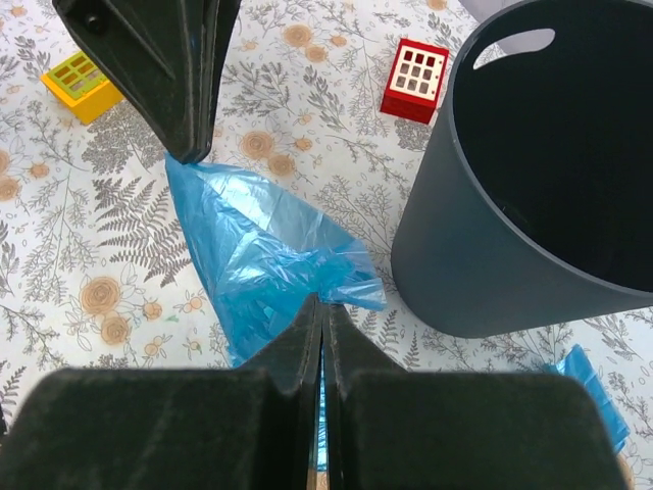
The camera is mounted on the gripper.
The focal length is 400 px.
Q1. Horizontally, is the dark round trash bin at (572, 102) to the left or right of the gripper in the frame?
A1. Right.

Q2. gripper left or right of the small blue trash bag at (574, 366)?
A2. Left.

